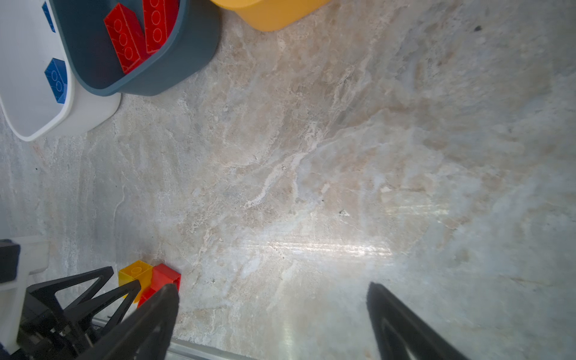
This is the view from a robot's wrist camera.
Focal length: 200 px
* **Euclidean distance to the square blue brick at (55, 73) from fingertips (cm):** 42
* **jaw alignment to the yellow tub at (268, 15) (cm):** left: 0 / up: 13
* **end effector to the yellow tub axial (cm):** 14
